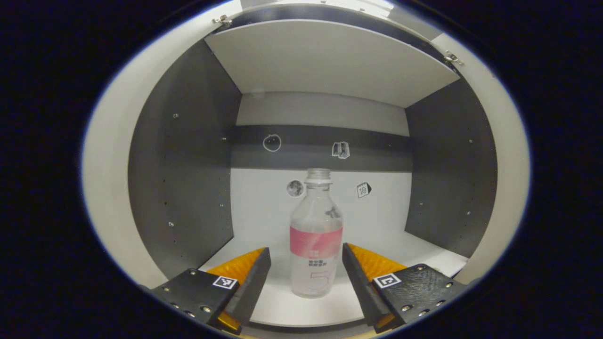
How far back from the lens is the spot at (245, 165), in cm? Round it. 29 centimetres
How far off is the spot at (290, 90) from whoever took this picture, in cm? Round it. 31 centimetres
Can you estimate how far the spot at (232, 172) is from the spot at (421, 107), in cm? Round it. 51 centimetres
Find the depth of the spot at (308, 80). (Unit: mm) 277 millimetres
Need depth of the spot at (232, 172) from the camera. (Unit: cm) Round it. 29 centimetres
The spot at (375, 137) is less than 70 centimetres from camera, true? yep
